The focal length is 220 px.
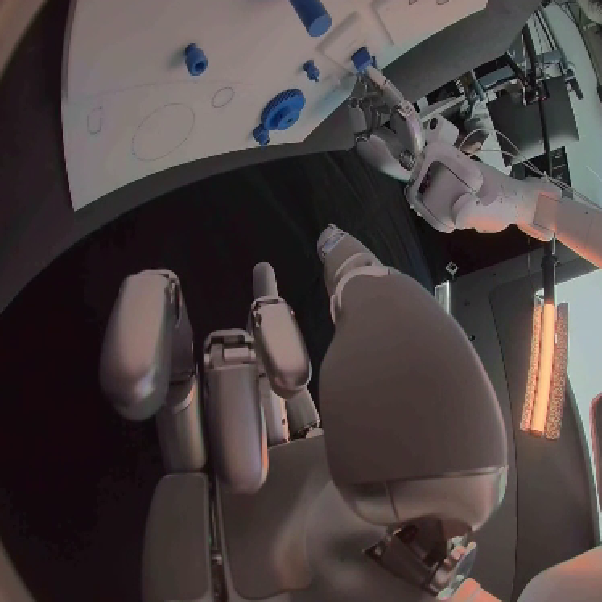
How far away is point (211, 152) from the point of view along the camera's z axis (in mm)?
249

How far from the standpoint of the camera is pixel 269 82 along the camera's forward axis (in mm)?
191

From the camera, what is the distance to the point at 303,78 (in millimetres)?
210

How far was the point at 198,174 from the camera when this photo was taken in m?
0.30

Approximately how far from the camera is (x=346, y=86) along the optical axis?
27.2 cm

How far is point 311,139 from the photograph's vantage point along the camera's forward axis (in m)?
0.48

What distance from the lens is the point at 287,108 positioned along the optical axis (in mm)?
237

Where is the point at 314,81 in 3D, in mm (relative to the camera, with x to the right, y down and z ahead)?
(11, -228, 227)

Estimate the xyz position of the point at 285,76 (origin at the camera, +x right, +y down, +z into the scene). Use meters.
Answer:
(-0.023, -0.200, 0.194)

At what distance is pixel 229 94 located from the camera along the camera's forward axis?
0.17 m

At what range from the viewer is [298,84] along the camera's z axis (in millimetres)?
219
